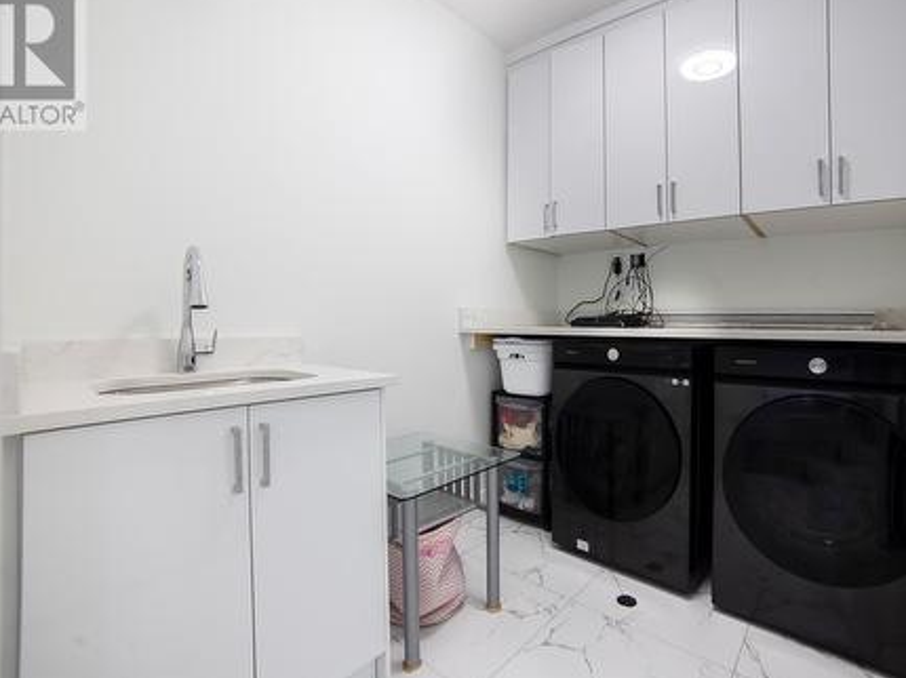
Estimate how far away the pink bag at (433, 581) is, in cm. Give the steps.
Opposite edges: (429, 530), (429, 627)
True size ≈ 32.9 cm
Size in the image = 627 − 530 = 97 px
Focal length ≈ 450 px
Distance = focal length × true size / size in the image = 450 × 32.9 / 97 = 152.6 cm
